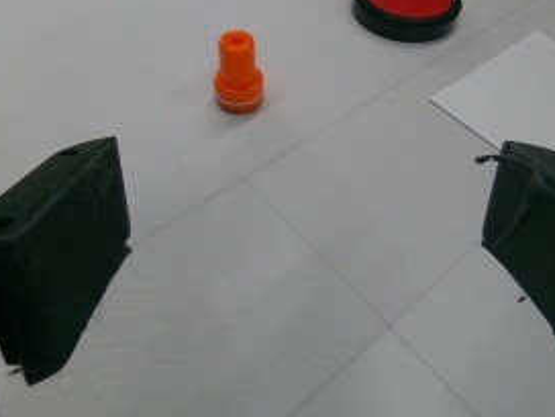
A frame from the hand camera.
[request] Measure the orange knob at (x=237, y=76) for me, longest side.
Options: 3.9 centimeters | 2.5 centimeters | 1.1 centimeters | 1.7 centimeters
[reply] 3.9 centimeters
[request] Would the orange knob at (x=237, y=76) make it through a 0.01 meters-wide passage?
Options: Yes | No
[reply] No
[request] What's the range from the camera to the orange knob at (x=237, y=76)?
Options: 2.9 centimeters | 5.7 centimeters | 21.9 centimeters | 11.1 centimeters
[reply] 21.9 centimeters
